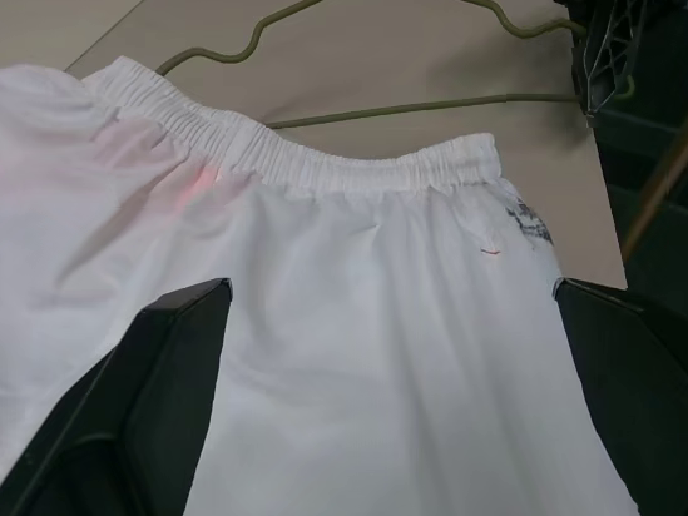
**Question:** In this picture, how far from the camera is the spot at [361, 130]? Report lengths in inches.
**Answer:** 12.5

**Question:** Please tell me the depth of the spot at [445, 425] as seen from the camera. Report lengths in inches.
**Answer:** 7.1

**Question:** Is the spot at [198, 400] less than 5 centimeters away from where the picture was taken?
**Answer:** No

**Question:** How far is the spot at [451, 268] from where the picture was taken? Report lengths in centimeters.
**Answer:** 22.9

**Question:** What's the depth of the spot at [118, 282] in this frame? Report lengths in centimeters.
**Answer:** 23.5

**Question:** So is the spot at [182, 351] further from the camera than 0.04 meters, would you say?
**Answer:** Yes

